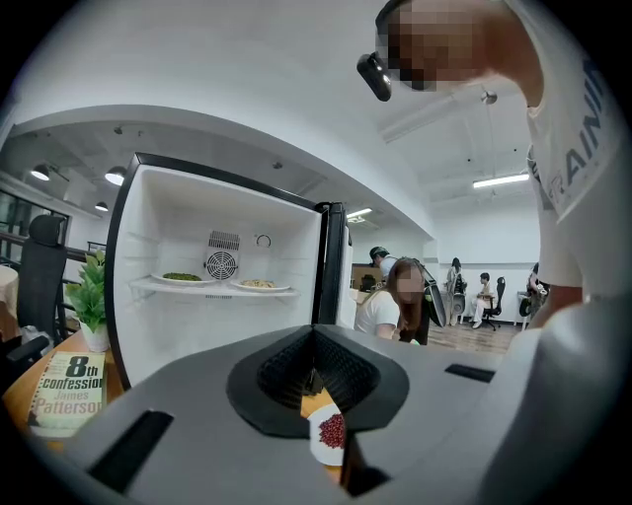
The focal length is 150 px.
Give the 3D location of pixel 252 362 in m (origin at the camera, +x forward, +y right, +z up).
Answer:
(0.059, -0.029, -0.052)

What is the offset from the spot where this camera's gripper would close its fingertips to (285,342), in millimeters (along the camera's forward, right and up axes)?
(-29, -24, 0)

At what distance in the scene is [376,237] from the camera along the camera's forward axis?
4.922m

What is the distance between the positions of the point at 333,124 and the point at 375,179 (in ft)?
3.039

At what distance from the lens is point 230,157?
2166mm

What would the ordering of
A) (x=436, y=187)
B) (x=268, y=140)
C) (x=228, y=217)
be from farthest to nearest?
(x=436, y=187) → (x=268, y=140) → (x=228, y=217)

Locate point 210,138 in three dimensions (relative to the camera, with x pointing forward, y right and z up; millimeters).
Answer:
(1678, -1568, 1776)

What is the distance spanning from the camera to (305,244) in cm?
36.1

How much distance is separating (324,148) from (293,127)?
38.1 cm

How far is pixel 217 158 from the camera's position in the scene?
214.1 centimetres

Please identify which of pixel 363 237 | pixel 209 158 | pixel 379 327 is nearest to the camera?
pixel 379 327

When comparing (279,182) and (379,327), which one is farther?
(279,182)

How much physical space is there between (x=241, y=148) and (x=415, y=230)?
153.57 inches

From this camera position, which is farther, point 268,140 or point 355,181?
point 355,181

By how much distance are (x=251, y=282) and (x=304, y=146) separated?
1426 mm

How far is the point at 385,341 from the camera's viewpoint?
7.6 centimetres

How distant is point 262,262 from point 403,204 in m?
2.778

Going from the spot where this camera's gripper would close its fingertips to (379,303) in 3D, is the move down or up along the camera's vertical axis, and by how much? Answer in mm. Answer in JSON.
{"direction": "down", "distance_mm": 199}

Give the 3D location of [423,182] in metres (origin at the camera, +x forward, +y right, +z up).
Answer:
(2.874, 2.615, 1.686)

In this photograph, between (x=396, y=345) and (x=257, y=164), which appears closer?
(x=396, y=345)

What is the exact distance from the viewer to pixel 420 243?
147.46 inches

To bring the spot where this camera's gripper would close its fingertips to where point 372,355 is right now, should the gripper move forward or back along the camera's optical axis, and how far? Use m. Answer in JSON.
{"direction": "back", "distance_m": 0.046}

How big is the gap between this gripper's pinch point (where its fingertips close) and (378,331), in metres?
0.690

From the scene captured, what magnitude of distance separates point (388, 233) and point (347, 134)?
3.703 metres

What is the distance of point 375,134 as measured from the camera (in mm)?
1948

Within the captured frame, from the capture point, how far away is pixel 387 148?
2130 mm

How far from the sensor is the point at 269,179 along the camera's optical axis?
2953mm
